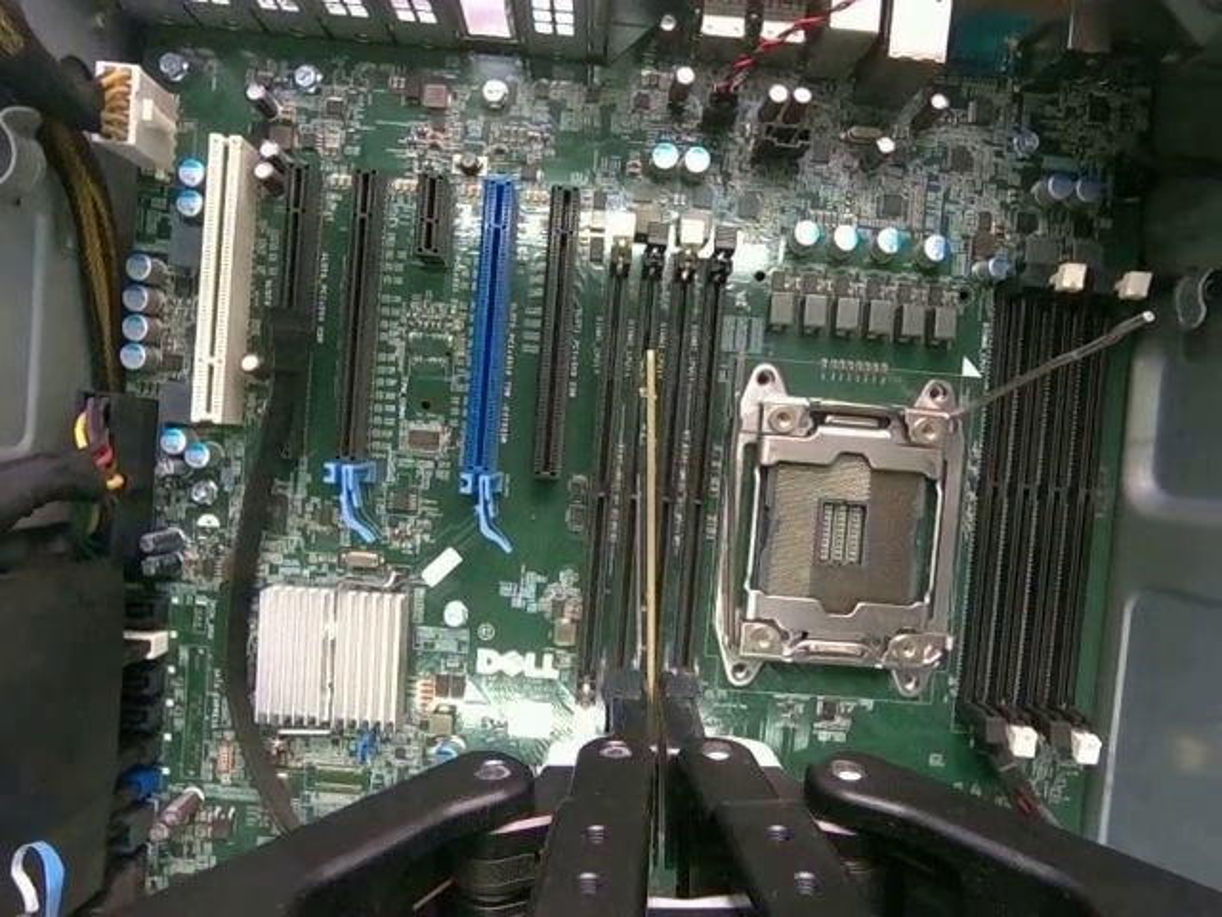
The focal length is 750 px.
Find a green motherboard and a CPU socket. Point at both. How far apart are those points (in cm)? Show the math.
Green motherboard: pixel (510, 648), depth ~ 24.2 cm
CPU socket: pixel (846, 491), depth ~ 24.0 cm
Gap in the image plane ~ 11.9 cm
Depth gap = 24.2 - 24.0 = 0.2 cm
Distance = sqrt(gap in the image plane**2 + depth gap**2) = sqrt(11.9**2 + 0.2**2) = 11.9 cm
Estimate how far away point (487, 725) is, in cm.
24.2
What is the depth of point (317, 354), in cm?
23.8
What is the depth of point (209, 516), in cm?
23.9
